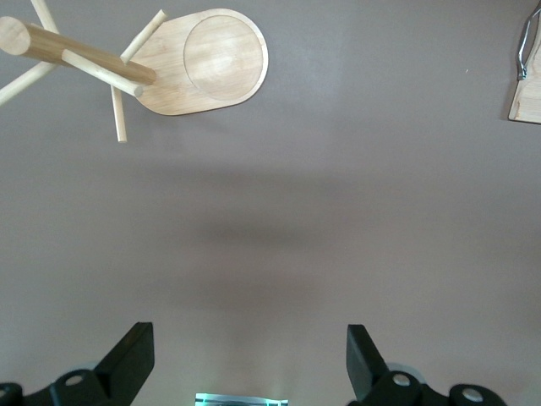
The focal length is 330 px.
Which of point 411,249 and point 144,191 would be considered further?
point 411,249

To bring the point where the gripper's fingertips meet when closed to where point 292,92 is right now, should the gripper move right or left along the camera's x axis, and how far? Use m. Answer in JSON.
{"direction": "right", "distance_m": 0.040}

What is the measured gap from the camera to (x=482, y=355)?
670 millimetres

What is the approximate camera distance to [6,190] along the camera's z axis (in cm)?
54.9

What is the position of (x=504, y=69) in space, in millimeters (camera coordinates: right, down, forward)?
(365, -216, 513)

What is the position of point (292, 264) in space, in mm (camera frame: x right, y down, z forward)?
(36, 106, 601)

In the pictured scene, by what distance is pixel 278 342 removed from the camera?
2.134 ft

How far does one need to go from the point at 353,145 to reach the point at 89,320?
58.8 cm

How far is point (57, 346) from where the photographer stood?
640 mm

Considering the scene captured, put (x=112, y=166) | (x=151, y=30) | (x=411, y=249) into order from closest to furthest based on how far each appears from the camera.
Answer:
(x=151, y=30) → (x=112, y=166) → (x=411, y=249)

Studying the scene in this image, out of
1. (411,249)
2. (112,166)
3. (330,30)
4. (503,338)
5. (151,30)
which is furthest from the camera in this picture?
(503,338)

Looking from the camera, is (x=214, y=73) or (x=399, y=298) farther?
(x=399, y=298)

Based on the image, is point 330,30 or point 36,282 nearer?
point 330,30

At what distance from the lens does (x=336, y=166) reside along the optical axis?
55.1 cm

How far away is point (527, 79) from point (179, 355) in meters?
0.782

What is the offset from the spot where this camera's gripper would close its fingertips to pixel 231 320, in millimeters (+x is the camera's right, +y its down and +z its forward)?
(-71, 158, 468)

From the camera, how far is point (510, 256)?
0.607 meters

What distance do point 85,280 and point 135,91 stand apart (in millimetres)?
479

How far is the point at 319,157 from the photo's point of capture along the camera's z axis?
21.51 inches

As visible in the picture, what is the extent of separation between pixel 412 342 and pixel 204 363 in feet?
1.381

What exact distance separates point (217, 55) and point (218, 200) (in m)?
0.230

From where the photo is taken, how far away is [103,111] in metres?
0.517

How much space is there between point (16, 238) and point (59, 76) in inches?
11.63

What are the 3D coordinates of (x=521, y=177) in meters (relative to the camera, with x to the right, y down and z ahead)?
(0.432, -0.051, 0.564)

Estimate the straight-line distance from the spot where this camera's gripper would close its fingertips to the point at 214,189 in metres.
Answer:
0.414

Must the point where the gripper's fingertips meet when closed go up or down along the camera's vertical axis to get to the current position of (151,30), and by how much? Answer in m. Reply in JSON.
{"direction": "up", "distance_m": 0.254}

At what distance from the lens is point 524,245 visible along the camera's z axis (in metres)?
0.601
